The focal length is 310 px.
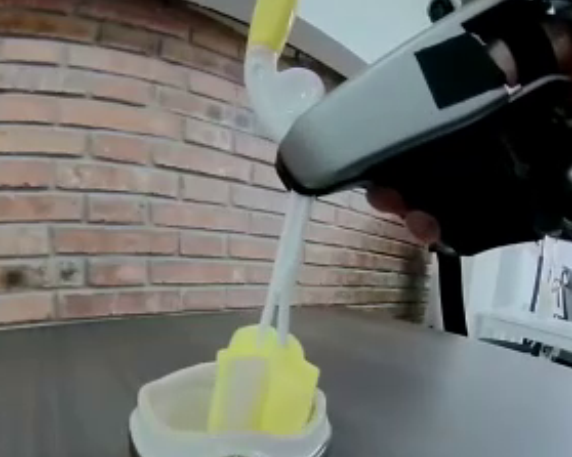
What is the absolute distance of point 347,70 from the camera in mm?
884

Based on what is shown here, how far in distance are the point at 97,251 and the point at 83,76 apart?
327 mm

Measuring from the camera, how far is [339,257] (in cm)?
95.0

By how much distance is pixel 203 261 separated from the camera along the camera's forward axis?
2.138 ft

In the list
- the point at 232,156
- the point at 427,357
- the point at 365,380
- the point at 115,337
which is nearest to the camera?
the point at 365,380

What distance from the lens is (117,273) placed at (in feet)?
1.720

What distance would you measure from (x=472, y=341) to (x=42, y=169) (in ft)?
3.004

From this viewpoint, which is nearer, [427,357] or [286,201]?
[427,357]

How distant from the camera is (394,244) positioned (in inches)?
45.79

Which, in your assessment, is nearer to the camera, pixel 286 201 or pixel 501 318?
pixel 286 201

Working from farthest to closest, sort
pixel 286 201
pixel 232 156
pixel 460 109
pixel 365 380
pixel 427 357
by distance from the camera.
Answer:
pixel 286 201, pixel 232 156, pixel 427 357, pixel 365 380, pixel 460 109

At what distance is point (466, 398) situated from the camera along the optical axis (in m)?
0.301

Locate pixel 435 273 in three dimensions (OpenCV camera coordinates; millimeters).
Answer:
(684, 172, 1380)

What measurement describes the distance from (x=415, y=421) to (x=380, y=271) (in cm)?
88.6

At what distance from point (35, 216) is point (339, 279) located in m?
0.796

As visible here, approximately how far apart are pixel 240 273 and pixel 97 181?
0.364m

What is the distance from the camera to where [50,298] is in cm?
43.5

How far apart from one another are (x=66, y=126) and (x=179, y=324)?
1.359ft

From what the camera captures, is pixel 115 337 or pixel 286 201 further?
pixel 286 201

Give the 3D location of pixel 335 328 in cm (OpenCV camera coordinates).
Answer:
(10.3, 19.5, 59.9)

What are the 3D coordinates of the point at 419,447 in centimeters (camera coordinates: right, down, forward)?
(11.4, 16.2, 19.6)

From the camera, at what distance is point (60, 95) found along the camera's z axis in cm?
47.9

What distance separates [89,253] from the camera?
19.37 inches
